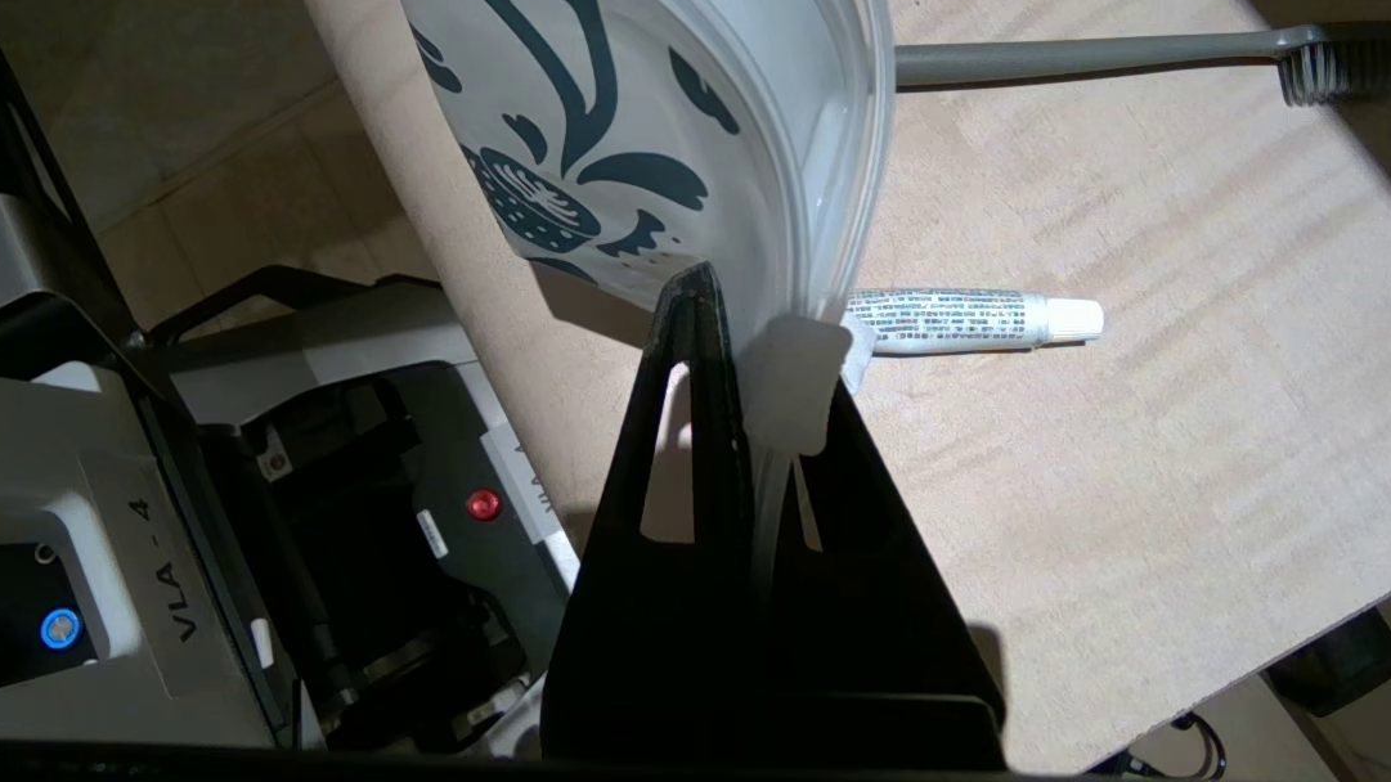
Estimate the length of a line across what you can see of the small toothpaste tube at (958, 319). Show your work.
Real size ≈ 5.4 cm
Edge pixels: (860, 322), (1103, 317)
Size in the image = √((1103 - 860)² + (322 - 317)²) = 243 px
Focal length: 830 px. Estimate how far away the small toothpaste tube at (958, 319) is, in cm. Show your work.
Depth = focal length × real size / size in the image = 830 × 5.4 / 243 = 18.4 cm
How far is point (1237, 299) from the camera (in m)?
0.191
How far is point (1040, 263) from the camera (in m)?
0.196
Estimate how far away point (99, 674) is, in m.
0.271
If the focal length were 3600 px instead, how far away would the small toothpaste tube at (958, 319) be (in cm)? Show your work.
Depth = focal length × real size / size in the image = 3600 × 5.4 / 243 = 80.0 cm
